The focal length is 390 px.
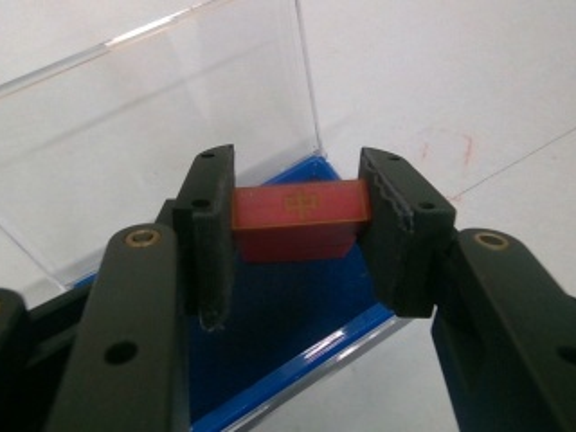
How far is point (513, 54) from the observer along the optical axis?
0.25 metres

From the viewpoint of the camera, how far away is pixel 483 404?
0.212ft

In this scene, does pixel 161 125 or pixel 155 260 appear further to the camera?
pixel 161 125

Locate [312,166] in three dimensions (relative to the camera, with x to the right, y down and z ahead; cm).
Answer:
(1.2, -2.4, 19.2)

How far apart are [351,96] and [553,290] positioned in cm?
18.7

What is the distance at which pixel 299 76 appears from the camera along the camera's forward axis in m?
0.24

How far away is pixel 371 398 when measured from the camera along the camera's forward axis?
0.540ft

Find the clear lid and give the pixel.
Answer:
(112, 152)

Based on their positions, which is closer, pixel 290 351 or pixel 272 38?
pixel 290 351

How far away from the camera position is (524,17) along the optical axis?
0.26 m

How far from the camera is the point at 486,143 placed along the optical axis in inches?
8.71

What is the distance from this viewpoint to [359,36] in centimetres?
25.5

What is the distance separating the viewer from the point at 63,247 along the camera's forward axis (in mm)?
190

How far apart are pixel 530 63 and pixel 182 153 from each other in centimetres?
21.9

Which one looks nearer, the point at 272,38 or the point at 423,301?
the point at 423,301

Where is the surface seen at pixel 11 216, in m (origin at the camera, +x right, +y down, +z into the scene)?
(-0.144, 0.000, 0.196)

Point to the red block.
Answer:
[299, 216]

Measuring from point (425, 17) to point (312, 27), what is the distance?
3.01 inches

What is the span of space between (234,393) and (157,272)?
103mm
